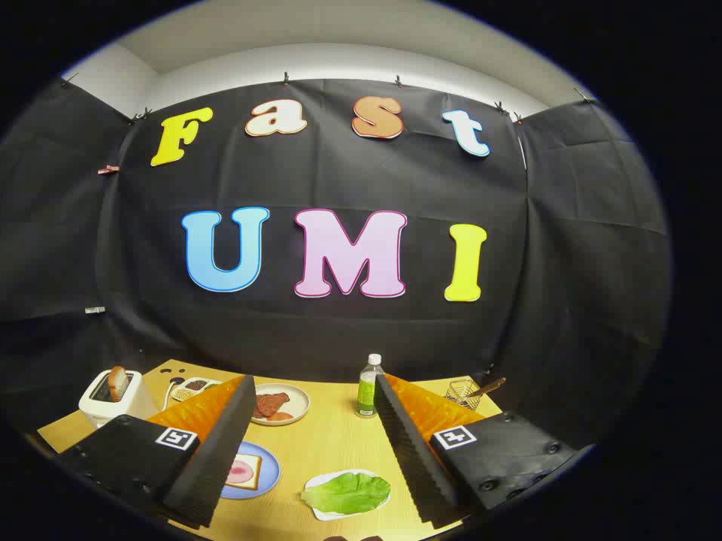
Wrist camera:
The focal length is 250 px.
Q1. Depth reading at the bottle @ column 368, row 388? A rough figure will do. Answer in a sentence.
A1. I'd estimate 0.51 meters.

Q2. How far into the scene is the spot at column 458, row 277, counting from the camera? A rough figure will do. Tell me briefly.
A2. Around 0.84 meters.

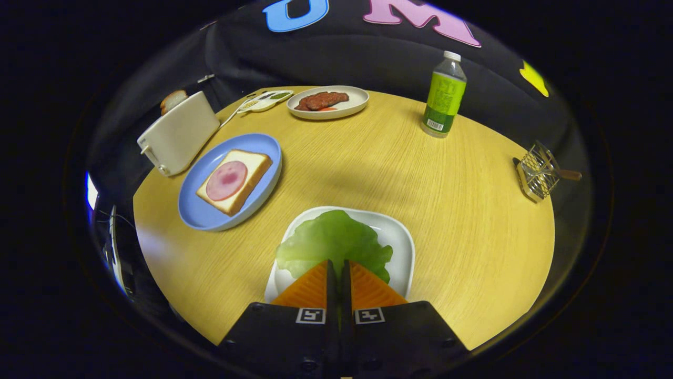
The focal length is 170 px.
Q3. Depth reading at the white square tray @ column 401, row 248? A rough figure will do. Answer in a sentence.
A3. I'd estimate 0.17 meters.

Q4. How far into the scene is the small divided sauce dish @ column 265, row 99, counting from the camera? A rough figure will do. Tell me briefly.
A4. Around 0.43 meters.

